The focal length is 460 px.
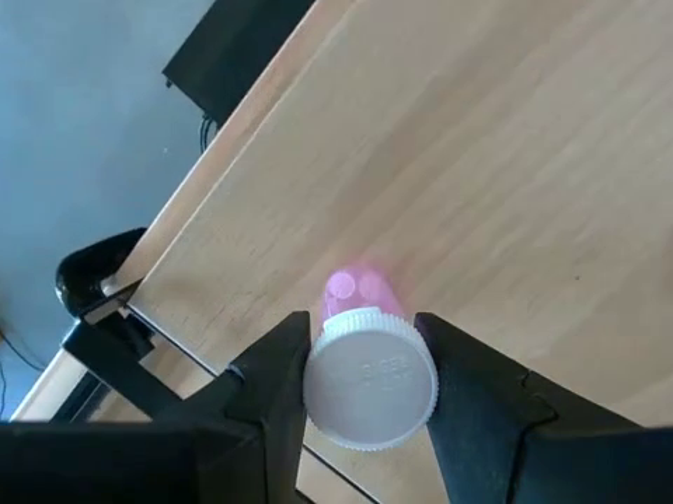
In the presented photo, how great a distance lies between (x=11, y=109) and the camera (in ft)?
3.77

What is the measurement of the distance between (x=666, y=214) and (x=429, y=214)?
0.225ft

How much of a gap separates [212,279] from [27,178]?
131.8 cm

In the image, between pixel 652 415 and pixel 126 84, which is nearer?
pixel 652 415

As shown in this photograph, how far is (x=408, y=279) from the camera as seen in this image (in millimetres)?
145

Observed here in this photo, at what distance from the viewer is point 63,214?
119.7 cm

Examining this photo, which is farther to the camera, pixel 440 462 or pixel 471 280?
pixel 471 280

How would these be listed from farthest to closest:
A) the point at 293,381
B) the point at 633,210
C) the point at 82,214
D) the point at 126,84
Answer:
the point at 82,214, the point at 126,84, the point at 633,210, the point at 293,381

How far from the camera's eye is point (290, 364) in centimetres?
7.7

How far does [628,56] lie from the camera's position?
0.412 ft

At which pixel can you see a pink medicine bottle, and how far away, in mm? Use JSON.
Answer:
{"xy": [363, 363], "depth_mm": 87}

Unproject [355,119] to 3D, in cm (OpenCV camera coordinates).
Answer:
(0.6, -3.9, 13.6)

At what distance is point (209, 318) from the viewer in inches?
6.02

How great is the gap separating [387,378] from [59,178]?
133.2 cm

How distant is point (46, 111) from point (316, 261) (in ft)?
4.22

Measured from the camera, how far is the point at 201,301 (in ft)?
0.50

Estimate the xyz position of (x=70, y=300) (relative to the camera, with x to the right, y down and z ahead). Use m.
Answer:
(-0.094, 0.017, 0.157)

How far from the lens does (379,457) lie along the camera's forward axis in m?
0.16
